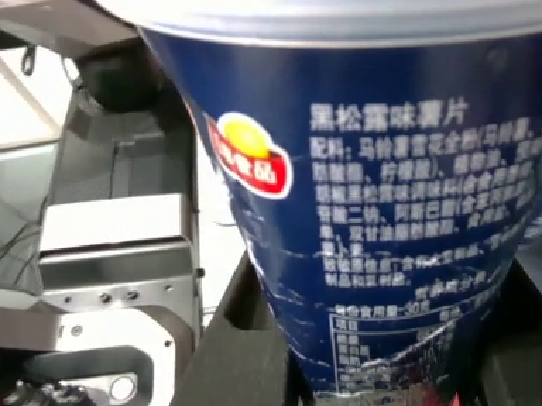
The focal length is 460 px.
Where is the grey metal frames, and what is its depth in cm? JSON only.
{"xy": [112, 237], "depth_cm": 43.5}
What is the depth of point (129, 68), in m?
0.476
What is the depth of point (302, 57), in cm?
4.0
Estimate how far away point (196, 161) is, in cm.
50.4
